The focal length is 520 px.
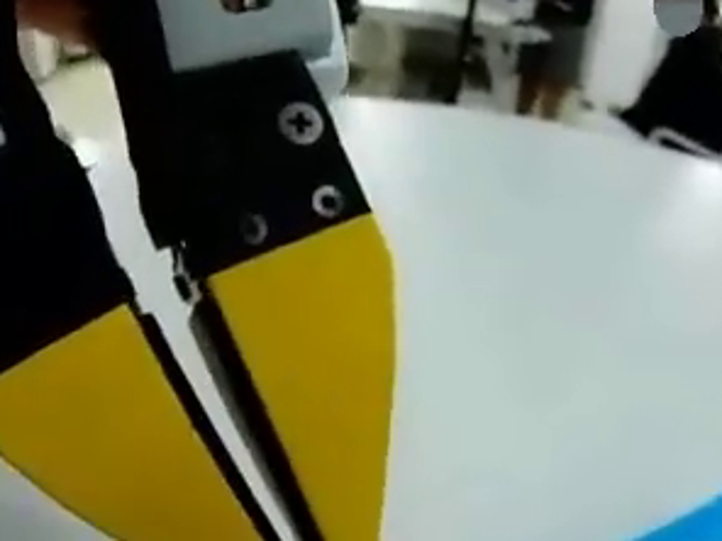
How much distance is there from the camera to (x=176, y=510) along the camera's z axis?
0.166ft

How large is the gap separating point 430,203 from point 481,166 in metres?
0.113

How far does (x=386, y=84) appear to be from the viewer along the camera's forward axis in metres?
2.432

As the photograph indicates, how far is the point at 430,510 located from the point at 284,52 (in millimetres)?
189

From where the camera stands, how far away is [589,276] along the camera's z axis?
1.195ft

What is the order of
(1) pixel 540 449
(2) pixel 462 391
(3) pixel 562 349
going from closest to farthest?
(1) pixel 540 449 → (2) pixel 462 391 → (3) pixel 562 349

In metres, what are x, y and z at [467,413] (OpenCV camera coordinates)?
(0.053, 0.069, 0.244)

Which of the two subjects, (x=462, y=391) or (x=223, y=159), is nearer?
(x=223, y=159)

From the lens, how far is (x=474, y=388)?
258 millimetres

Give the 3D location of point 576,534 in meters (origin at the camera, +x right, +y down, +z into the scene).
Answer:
(0.097, 0.114, 0.192)

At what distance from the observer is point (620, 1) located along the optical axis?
301.5 centimetres

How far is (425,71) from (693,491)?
2.356 meters

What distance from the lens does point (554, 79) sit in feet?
7.253

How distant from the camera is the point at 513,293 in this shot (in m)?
0.330

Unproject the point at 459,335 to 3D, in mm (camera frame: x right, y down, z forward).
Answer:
(57, 36, 291)

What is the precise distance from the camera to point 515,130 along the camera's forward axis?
0.618 meters

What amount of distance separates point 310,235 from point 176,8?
3.4cm

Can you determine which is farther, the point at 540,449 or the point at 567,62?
the point at 567,62

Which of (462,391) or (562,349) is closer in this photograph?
(462,391)

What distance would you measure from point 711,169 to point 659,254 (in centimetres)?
45.0

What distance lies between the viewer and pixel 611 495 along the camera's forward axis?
21.0 cm

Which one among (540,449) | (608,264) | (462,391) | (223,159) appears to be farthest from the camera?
(608,264)

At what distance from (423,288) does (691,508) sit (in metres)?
0.205
